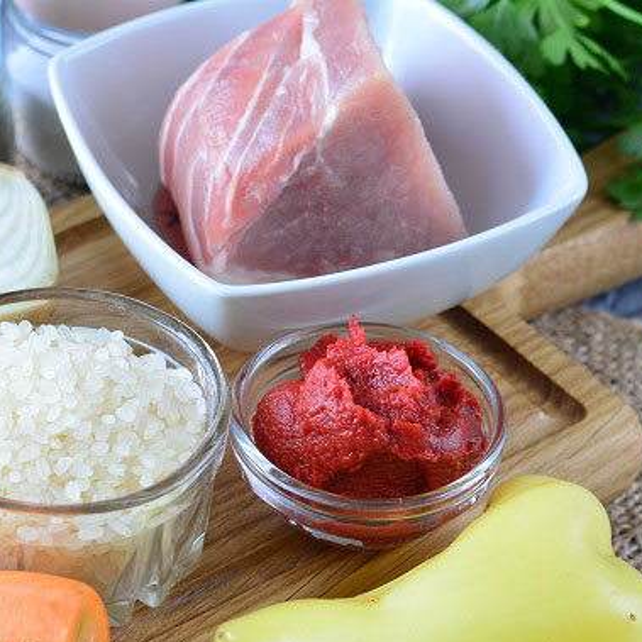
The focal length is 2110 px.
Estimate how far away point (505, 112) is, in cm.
65.0
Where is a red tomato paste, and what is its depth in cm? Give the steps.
Pixel: (371, 419)
Opposite edges: (254, 412), (481, 426)
Size in pixels = sqrt((481 - 254)**2 + (426 - 412)**2) = 227 px
True size ~ 6.0 cm
Distance from the camera = focal length * true size / size in pixels = 2110 * 6.0 / 227 = 55.8 cm
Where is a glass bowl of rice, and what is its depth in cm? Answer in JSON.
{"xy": [61, 441], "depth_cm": 54.8}
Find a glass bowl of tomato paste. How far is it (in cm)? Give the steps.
Pixel: (366, 431)
Opposite edges: (234, 420), (502, 444)
Size in pixels = sqrt((502 - 234)**2 + (444 - 420)**2) = 269 px
True size ~ 7.2 cm
Distance from the camera = focal length * true size / size in pixels = 2110 * 7.2 / 269 = 56.5 cm
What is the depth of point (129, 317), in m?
0.598
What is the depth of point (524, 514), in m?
0.541
